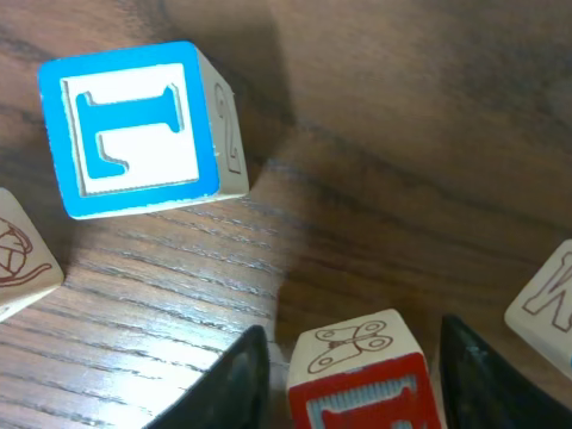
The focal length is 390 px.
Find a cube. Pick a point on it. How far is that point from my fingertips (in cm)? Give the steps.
Where the fingertips would meet: pixel (342, 354), depth ≈ 9.5 cm
Cube: pixel (138, 105), depth ≈ 7.4 cm
Forward = object depth − fingertip depth = 7.4 − 9.5 = -2.1 cm
Right of the fingertips ≈ -3.9 cm
Down from the fingertips ≈ -5.5 cm
Straight-line distance = √(forward² + right² + down²) = √((-2.1)² + (-3.9)² + (-5.5)²) = 7.1 cm
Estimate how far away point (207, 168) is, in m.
0.075
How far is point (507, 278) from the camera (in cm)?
10.9
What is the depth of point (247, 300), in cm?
10.6
